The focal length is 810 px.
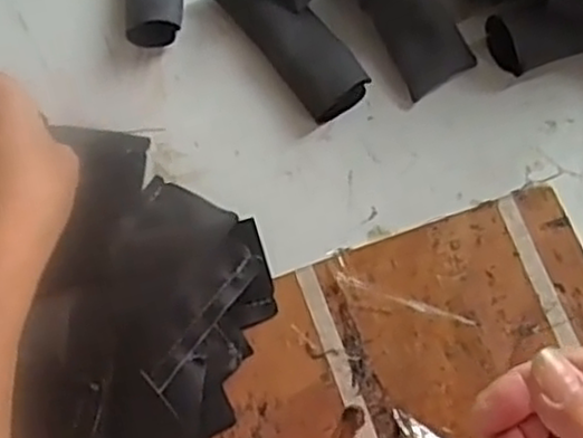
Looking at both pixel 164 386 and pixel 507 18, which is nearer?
pixel 164 386

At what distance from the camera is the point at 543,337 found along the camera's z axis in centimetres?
39.7

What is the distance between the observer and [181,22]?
1.488ft

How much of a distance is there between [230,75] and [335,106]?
0.211 ft

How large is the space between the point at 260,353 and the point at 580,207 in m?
0.185

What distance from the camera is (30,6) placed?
461mm

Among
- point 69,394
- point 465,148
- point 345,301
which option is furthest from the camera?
point 465,148

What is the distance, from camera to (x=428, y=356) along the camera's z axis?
1.288 feet

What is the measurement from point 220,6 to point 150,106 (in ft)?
0.234

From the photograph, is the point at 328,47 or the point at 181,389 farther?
the point at 328,47

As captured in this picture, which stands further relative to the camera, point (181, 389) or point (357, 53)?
point (357, 53)

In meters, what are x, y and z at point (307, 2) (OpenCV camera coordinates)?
(0.009, -0.119, 0.443)

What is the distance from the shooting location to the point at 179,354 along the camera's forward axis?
1.234 ft

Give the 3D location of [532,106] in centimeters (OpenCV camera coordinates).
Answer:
(13.2, -6.2, 44.6)

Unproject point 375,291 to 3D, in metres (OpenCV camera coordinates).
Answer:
(0.042, 0.035, 0.402)

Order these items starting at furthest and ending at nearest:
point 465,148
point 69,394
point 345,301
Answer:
point 465,148, point 345,301, point 69,394

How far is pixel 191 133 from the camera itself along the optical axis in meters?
0.439

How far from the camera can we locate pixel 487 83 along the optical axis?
450 millimetres

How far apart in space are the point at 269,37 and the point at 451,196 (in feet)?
0.427

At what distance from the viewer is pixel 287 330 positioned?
0.396 m

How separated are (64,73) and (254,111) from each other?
109 mm

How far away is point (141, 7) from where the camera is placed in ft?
1.421

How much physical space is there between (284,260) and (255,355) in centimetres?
5.1
